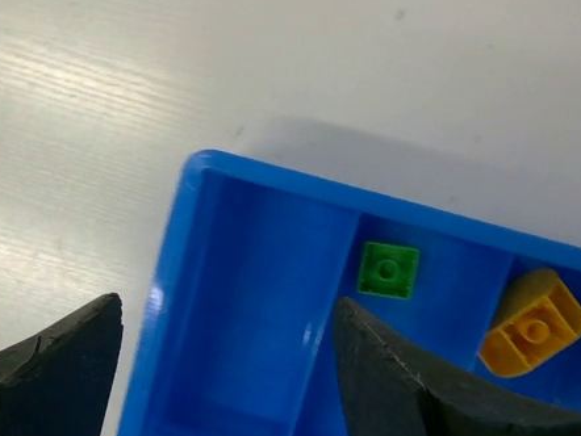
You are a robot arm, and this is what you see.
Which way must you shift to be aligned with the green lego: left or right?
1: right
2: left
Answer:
1
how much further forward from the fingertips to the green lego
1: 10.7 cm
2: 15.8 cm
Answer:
1
